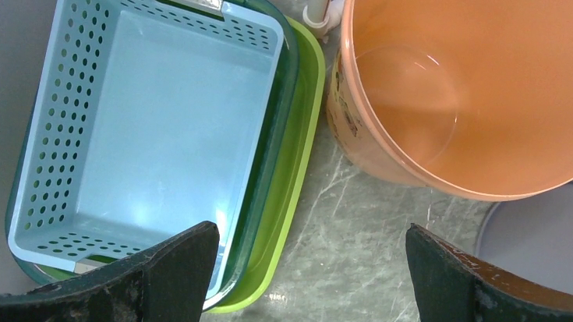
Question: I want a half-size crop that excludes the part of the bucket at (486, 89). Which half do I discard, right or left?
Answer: right

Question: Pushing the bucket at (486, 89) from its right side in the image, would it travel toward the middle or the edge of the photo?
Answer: the middle

